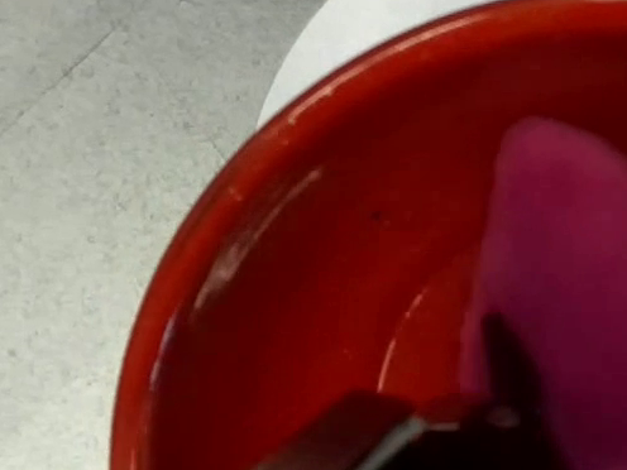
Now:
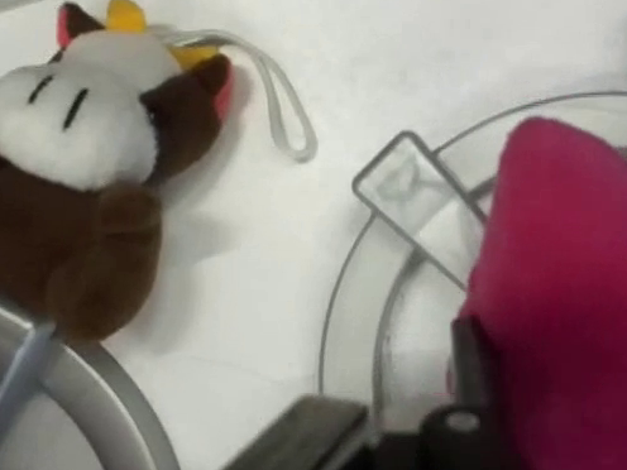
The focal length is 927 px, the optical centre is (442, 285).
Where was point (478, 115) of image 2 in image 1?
out of view
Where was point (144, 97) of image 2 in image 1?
out of view
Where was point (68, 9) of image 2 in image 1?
out of view
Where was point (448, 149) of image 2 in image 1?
out of view
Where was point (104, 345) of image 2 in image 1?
out of view
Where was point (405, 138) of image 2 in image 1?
out of view
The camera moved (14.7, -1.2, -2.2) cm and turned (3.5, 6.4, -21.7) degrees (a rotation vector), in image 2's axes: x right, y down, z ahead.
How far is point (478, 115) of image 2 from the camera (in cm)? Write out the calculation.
Match in image 1: out of view, so can't triangulate
Estimated depth ≈ 21.8 cm
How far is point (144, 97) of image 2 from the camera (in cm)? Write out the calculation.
Match in image 1: out of view, so can't triangulate
Estimated depth ≈ 20.0 cm
